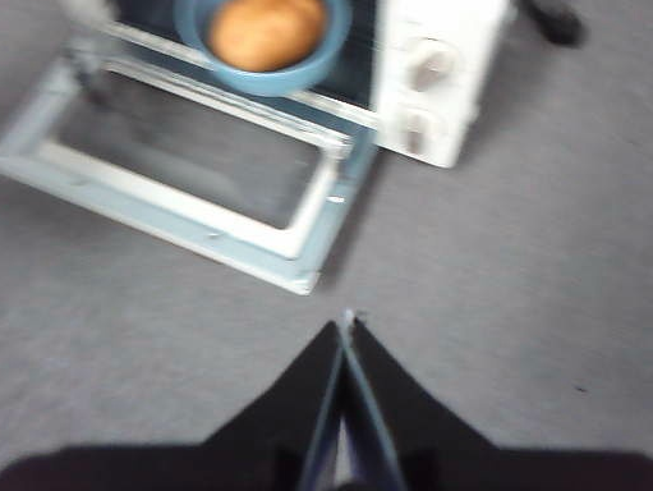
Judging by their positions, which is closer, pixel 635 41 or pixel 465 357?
pixel 465 357

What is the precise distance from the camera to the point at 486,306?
48.0 centimetres

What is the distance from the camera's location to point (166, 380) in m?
0.459

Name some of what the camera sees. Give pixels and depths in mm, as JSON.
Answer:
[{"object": "orange-brown potato", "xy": [267, 26], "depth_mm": 419}]

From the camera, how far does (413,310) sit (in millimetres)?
479

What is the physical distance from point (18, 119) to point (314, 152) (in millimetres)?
260

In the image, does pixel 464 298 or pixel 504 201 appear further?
pixel 504 201

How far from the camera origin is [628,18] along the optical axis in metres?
0.599

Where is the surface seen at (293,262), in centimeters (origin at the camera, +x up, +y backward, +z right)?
(-1.3, -44.7, -2.6)

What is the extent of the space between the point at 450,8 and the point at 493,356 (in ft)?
0.883

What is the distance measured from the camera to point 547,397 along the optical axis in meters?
0.451

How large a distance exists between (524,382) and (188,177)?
339 millimetres

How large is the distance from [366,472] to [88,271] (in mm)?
445

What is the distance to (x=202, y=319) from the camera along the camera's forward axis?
0.478m

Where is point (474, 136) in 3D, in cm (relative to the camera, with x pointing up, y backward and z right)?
(10.5, -54.4, 14.2)

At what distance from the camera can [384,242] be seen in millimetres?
504

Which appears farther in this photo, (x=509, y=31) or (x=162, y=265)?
(x=509, y=31)

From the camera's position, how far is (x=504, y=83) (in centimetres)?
56.8
